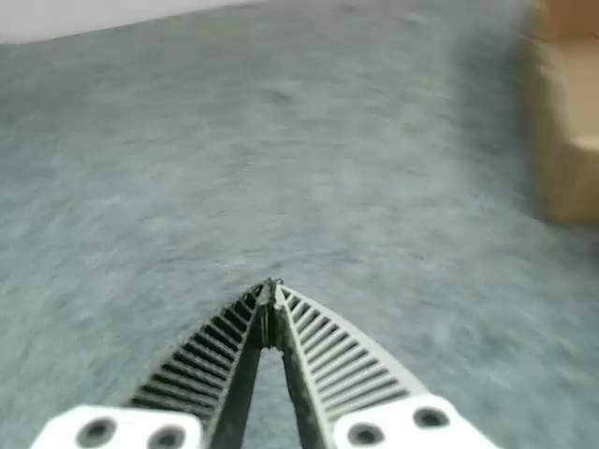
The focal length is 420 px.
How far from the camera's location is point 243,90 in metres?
0.335

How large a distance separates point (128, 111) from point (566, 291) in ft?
1.101

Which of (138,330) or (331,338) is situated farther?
(138,330)

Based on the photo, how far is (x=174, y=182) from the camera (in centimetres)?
28.9

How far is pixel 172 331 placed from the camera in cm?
22.1

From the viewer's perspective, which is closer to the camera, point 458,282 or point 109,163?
point 458,282

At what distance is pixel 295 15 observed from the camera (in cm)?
38.6

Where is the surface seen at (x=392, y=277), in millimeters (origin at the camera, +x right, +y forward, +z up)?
(46, 207, -26)

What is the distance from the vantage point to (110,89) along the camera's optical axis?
1.269ft

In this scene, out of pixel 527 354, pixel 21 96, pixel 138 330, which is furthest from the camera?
pixel 21 96

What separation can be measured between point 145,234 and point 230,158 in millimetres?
75

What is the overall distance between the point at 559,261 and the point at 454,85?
140 millimetres

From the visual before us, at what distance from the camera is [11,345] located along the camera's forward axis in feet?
0.791

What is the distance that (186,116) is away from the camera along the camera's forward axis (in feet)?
1.090

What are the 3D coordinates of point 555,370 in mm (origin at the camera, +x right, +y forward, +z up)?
(101, 167, -58)

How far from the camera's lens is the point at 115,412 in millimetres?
75

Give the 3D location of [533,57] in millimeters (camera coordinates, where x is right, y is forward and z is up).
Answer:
(125, 227, 90)

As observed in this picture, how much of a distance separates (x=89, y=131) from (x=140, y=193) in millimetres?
107

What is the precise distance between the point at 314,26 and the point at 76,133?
0.222 metres

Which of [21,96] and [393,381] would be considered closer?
[393,381]

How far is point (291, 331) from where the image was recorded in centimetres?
10.6

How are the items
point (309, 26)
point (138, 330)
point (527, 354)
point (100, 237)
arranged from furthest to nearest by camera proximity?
point (309, 26)
point (100, 237)
point (138, 330)
point (527, 354)

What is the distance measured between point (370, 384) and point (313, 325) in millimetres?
25
